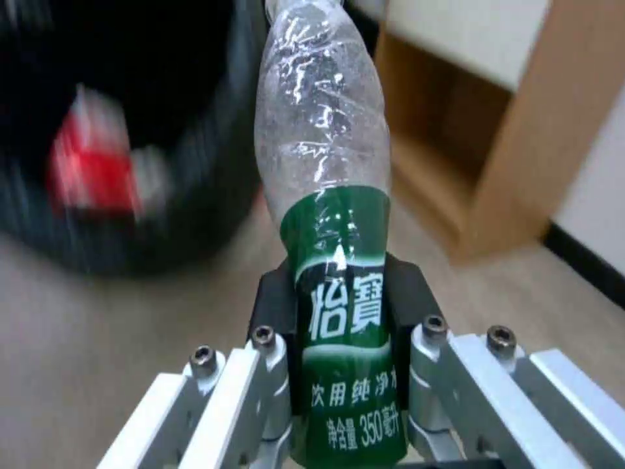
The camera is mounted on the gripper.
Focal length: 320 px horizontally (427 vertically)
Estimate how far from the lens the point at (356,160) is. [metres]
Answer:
about 0.120 metres
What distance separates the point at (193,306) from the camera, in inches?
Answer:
about 20.2 inches
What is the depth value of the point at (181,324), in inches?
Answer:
about 19.1 inches
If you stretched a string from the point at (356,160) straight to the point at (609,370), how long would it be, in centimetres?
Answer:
about 67.6 centimetres
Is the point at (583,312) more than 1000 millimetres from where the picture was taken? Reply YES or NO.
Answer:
NO
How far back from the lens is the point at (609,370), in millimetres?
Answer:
about 543 millimetres
